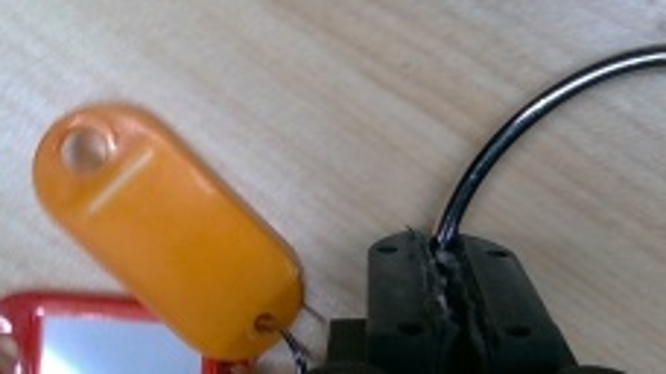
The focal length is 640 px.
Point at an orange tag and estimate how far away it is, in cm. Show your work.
Position in the image: (132, 197)
Opposite edges: (58, 119), (277, 338)
Size in the image = √((277 − 58)² + (338 − 119)²) = 310 px
True size ≈ 4.9 cm
Depth = focal length × true size / size in the image = 640 × 4.9 / 310 = 10.1 cm
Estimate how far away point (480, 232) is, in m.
0.106
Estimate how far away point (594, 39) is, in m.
0.099
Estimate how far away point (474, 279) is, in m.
0.082
